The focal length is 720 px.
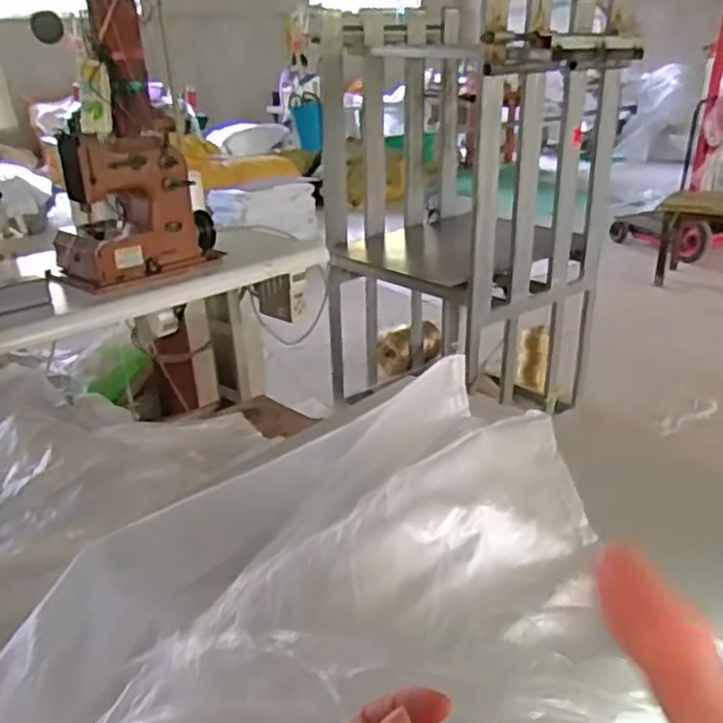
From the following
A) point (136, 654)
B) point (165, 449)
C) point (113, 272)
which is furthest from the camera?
point (113, 272)

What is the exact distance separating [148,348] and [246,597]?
1.608 meters

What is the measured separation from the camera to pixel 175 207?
5.129ft

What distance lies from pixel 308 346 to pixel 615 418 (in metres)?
0.961

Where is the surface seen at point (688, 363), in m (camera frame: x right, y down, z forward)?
(1.104, 0.011, 2.423)

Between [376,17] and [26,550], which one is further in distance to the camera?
[376,17]

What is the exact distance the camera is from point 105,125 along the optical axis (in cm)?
193.6

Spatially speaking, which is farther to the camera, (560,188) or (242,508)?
(560,188)

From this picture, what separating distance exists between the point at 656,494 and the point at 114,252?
1324mm

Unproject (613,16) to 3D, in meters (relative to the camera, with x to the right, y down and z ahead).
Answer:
(0.608, -0.828, 1.793)

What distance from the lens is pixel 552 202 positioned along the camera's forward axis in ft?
6.162

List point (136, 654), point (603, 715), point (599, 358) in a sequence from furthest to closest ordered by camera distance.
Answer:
point (599, 358)
point (136, 654)
point (603, 715)

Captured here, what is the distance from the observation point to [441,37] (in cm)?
221.9

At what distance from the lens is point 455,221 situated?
8.277ft

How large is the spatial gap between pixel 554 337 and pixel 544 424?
4.915 ft

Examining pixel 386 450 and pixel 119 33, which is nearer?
pixel 386 450

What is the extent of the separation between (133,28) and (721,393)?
77.67 inches

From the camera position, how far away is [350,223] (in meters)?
2.243

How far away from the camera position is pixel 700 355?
8.180 ft

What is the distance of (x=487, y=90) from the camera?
64.84 inches

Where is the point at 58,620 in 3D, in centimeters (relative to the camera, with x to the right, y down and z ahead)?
(-26.2, 22.5, 60.6)

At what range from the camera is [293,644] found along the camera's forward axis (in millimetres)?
484

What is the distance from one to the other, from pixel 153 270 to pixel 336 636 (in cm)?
120.5
